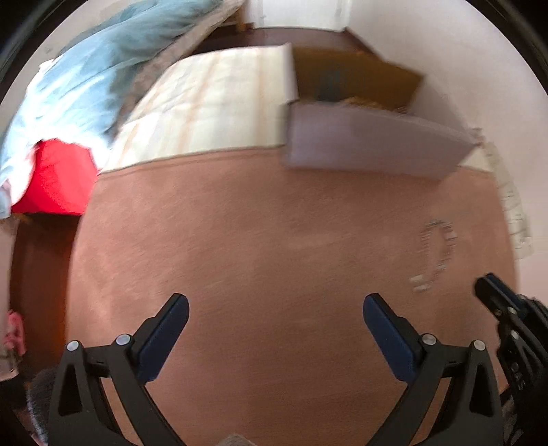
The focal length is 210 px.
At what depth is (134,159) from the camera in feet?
0.628

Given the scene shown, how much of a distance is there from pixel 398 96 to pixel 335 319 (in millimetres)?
271

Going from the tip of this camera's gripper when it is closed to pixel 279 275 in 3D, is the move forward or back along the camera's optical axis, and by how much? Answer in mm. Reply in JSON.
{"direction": "forward", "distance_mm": 19}

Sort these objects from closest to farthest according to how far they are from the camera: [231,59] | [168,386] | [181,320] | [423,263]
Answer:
1. [181,320]
2. [168,386]
3. [423,263]
4. [231,59]

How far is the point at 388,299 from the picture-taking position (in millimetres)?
141

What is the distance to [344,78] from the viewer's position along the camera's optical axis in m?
0.185

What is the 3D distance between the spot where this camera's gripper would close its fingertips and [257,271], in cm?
2.5

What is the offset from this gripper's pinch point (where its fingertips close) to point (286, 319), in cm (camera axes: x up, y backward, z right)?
(-2.6, -0.8, 0.8)

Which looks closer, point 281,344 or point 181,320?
point 181,320

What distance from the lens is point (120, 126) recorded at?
0.262 meters

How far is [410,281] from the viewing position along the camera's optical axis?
14.5 cm

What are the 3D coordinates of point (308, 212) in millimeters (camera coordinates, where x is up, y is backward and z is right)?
(16, -166, 26)

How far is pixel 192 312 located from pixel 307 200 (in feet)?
0.413

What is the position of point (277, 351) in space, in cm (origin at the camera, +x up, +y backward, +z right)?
(-8.2, -13.1, 0.1)

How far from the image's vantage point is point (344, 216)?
165 mm

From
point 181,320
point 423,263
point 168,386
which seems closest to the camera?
point 181,320

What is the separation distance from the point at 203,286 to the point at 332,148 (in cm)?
14.6

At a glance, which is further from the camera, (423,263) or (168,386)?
(423,263)

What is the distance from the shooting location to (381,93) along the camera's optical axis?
197 millimetres

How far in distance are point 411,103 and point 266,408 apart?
1.185 ft

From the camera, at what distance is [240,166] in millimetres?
182

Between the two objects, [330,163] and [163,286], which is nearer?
[163,286]

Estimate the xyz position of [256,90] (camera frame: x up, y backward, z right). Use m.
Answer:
(0.183, -0.225, -0.025)

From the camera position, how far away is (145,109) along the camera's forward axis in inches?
8.90

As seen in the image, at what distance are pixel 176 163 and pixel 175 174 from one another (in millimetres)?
14

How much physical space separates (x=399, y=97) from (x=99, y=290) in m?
0.404

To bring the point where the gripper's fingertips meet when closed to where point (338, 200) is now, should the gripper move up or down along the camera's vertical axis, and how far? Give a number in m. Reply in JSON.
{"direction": "up", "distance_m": 0.062}
